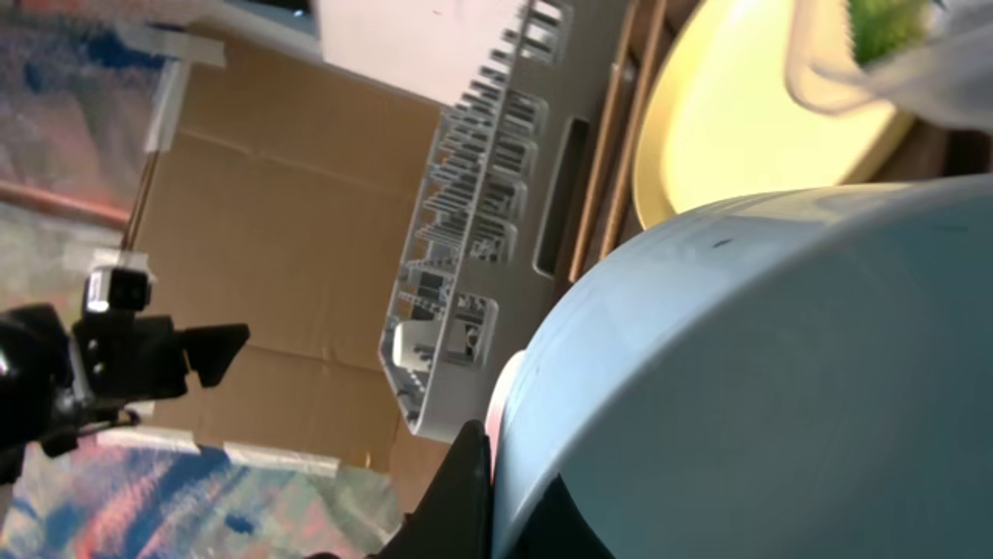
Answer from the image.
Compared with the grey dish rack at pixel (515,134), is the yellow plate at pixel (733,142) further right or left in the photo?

right

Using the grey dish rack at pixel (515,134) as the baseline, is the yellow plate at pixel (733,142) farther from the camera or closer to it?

closer

